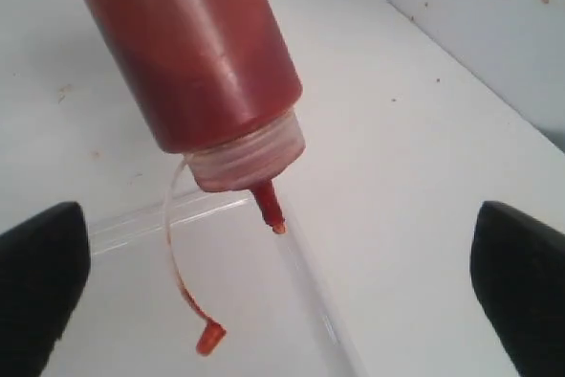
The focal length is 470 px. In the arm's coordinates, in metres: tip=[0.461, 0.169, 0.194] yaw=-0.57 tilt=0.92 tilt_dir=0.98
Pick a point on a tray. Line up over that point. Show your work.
Tray: at (254, 310)
Where the gripper would land: (253, 358)
Offset right in the image ≈ 0.000 m
Offset up in the image ≈ 0.028 m
Image right, in the arm's axes = (cos(yaw), sin(yaw)) = (cos(-0.57), sin(-0.57)) = (0.842, -0.540)
Image up, in the arm's axes = (-sin(yaw), cos(yaw)) = (0.540, 0.842)
Move = offset right × image right + offset up × image up = 0.000 × (0.842, -0.540) + 0.028 × (0.540, 0.842) = (0.015, 0.024) m
Target = tip + move = (0.461, 0.169) + (0.015, 0.024) = (0.476, 0.193) m
Distance to move = √(0.015² + 0.024²) = 0.028 m
Lined up before moving (within 0.02 m)? 0.028 ≥ 0.02, so no
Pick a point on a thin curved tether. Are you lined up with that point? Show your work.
Thin curved tether: at (169, 244)
Where the gripper would land: (253, 358)
Offset right in the image ≈ -0.061 m
Offset up in the image ≈ 0.070 m
Image right, in the arm's axes = (cos(yaw), sin(yaw)) = (cos(-0.57), sin(-0.57)) = (0.842, -0.540)
Image up, in the arm's axes = (-sin(yaw), cos(yaw)) = (0.540, 0.842)
Move = offset right × image right + offset up × image up = -0.061 × (0.842, -0.540) + 0.070 × (0.540, 0.842) = (-0.014, 0.092) m
Target = tip + move = (0.461, 0.169) + (-0.014, 0.092) = (0.447, 0.261) m
Distance to move = √((-0.014)² + 0.092²) = 0.093 m
Lined up (within 0.02 m)? 0.093 ≥ 0.02, so no
